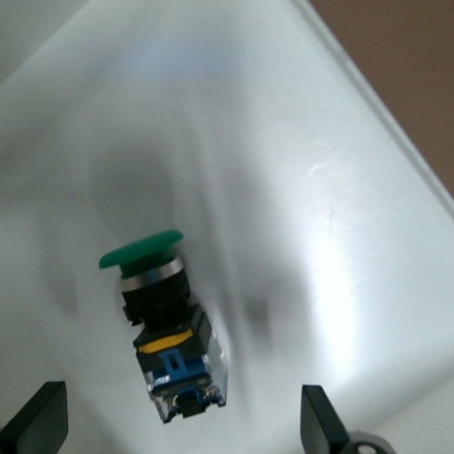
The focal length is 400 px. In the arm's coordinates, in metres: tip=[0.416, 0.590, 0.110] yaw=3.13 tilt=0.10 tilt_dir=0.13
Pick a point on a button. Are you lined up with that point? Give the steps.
Button: at (163, 324)
Spot straight below the gripper: (189, 388)
Error right in the image ≈ -0.012 m
Error up in the image ≈ 0.026 m
Image right, in the arm's axes = (cos(yaw), sin(yaw)) = (cos(3.13), sin(3.13)) = (-1.000, 0.012)
Image up, in the arm's axes = (-sin(yaw), cos(yaw)) = (-0.012, -1.000)
Move = error right × image right + error up × image up = -0.012 × (-1.000, 0.012) + 0.026 × (-0.012, -1.000) = (0.012, -0.026) m
Target = tip + move = (0.416, 0.590) + (0.012, -0.026) = (0.428, 0.564) m
Length of the move = √(0.012² + (-0.026)²) = 0.029 m
Lined up (within 0.02 m)? 0.029 ≥ 0.02, so no
